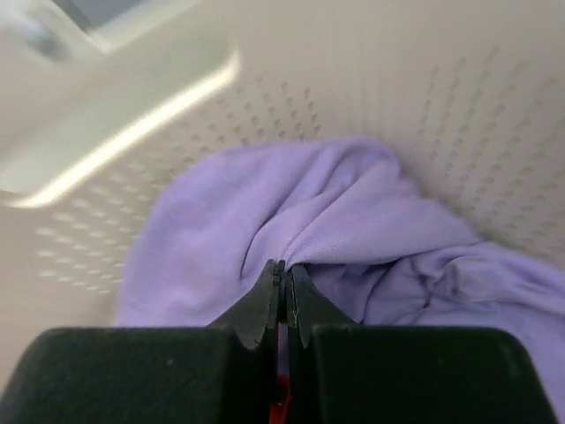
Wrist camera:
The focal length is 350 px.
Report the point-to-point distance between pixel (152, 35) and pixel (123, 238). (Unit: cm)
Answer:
10.6 cm or so.
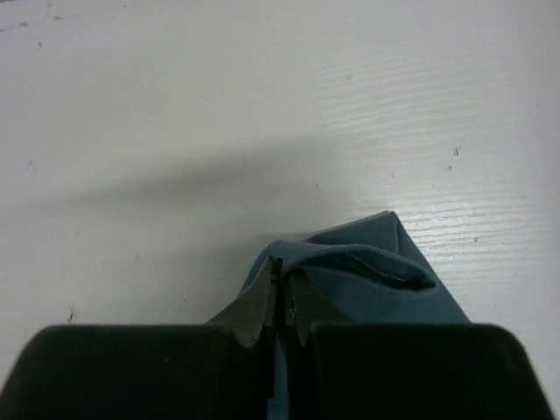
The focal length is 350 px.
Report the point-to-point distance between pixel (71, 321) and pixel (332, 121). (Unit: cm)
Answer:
17.6 cm or so.
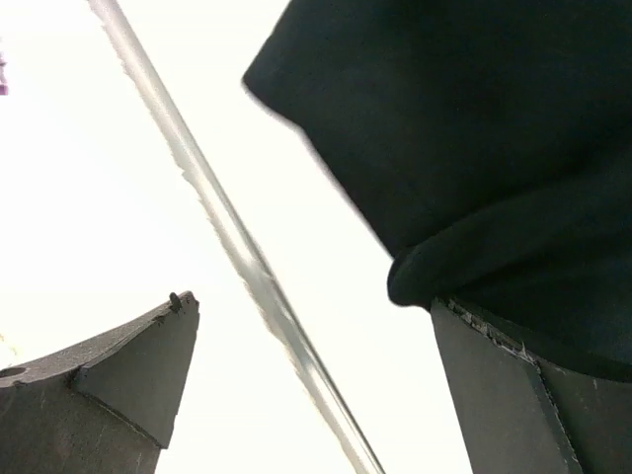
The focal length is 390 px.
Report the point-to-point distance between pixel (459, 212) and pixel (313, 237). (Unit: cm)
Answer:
6.5 cm or so.
